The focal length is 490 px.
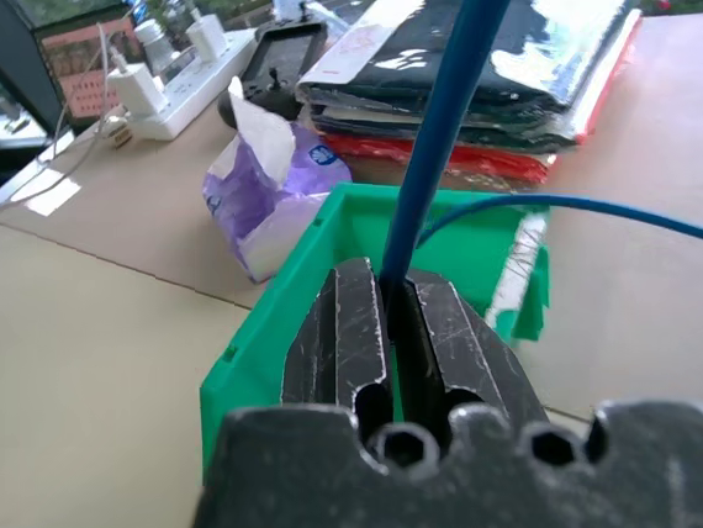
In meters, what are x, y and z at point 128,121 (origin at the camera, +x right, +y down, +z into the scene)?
(-0.269, -0.172, 0.584)

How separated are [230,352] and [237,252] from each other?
0.410 ft

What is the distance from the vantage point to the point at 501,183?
0.34 m

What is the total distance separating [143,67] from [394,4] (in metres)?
0.30

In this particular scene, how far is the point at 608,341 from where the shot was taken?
23.7 centimetres

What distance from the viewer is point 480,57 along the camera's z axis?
0.223ft

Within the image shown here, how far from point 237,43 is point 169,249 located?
38.0cm

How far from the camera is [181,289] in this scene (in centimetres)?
38.9

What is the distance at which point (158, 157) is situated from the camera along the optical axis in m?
0.57

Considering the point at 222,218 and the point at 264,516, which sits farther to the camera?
the point at 222,218

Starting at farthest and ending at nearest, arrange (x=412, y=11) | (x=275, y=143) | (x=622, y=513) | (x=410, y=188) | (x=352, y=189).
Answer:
(x=412, y=11) > (x=275, y=143) > (x=352, y=189) > (x=410, y=188) > (x=622, y=513)

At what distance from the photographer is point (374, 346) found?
0.225ft

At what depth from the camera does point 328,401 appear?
0.197 feet

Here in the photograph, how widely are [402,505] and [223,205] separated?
341 millimetres

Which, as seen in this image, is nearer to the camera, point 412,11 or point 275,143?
point 275,143

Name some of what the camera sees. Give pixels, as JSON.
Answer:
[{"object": "blue cable", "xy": [452, 110]}]

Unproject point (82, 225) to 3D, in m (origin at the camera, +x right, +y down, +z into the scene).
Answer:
(-0.292, -0.042, 0.522)

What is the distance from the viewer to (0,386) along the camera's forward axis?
378 millimetres
